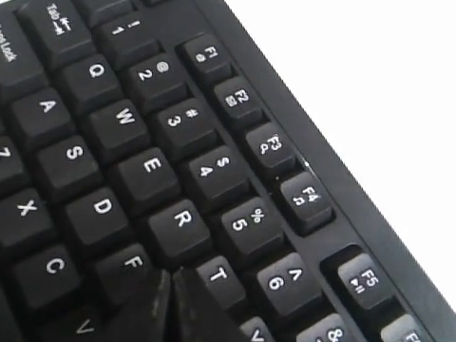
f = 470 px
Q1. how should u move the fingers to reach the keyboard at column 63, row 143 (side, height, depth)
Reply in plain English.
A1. Shift 3 cm left, 4 cm up and 4 cm forward.

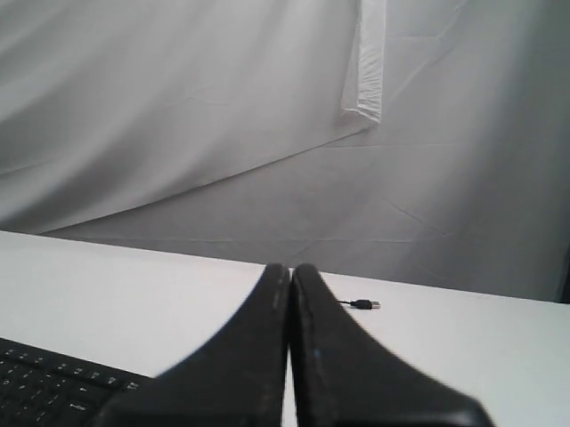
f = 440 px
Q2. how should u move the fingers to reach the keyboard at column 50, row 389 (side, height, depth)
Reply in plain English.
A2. Shift 20 cm left, 22 cm down and 20 cm forward.

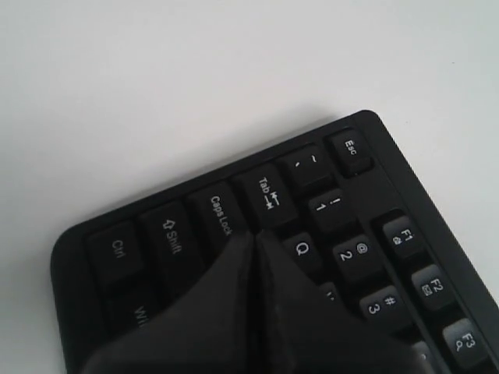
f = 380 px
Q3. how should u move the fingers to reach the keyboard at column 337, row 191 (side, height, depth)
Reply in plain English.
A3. Shift 3 cm right, 2 cm up and 3 cm forward.

